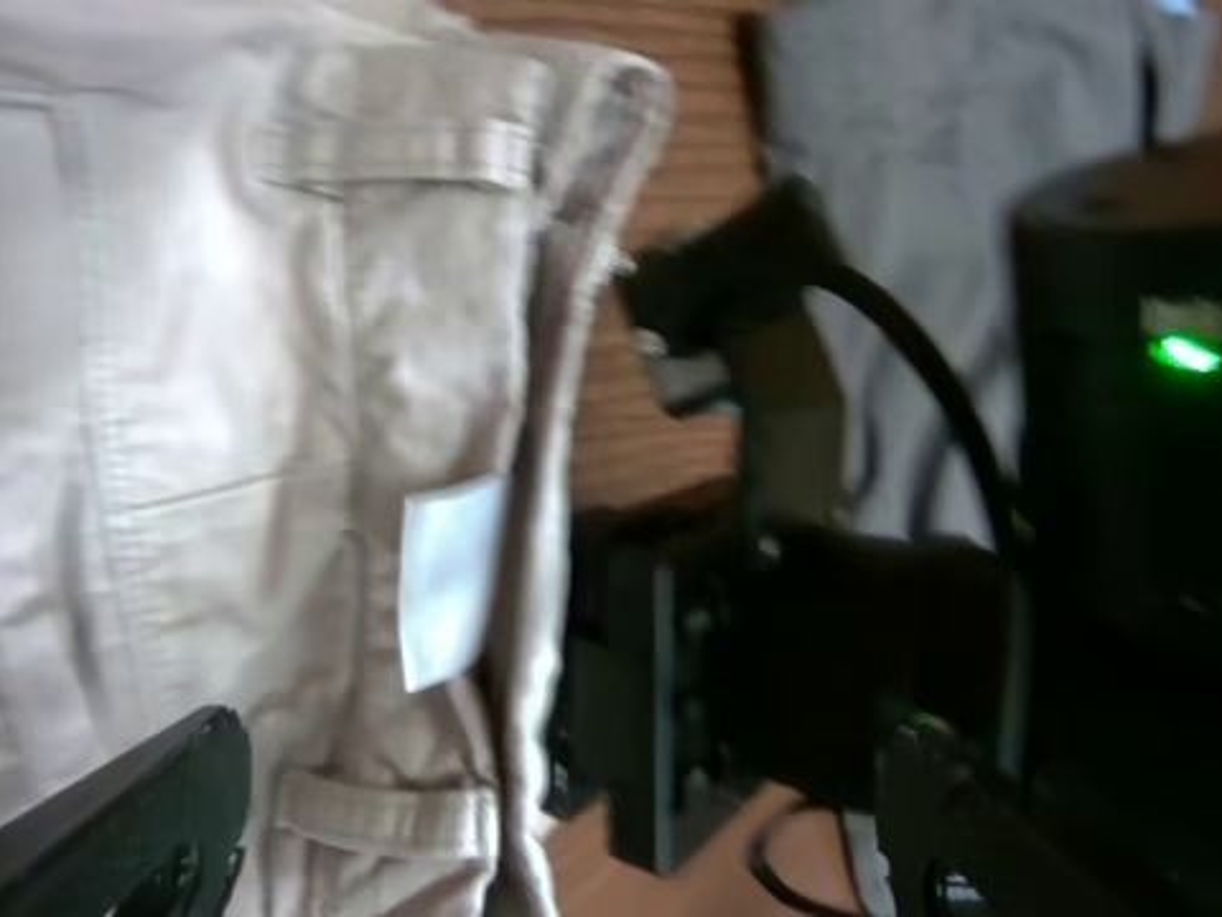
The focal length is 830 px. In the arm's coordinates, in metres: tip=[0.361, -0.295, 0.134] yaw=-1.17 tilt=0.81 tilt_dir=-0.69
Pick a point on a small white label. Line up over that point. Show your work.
Small white label: pixel (451, 584)
Where the gripper would land: (171, 549)
Offset right in the picture ≈ 0.048 m
Offset up in the picture ≈ -0.007 m
Picture right, in the arm's axes = (cos(yaw), sin(yaw)) = (cos(-1.17), sin(-1.17)) = (0.390, -0.921)
Picture up, in the arm's axes = (-sin(yaw), cos(yaw)) = (0.921, 0.390)
Move = offset right × picture right + offset up × picture up = 0.048 × (0.390, -0.921) + (-0.007) × (0.921, 0.390) = (0.012, -0.047) m
Goal = tip + move = (0.361, -0.295) + (0.012, -0.047) = (0.373, -0.342) m
Distance to move = √(0.012² + (-0.047)²) = 0.049 m
Lined up before the move (within 0.02 m)? 0.049 ≥ 0.02, so no
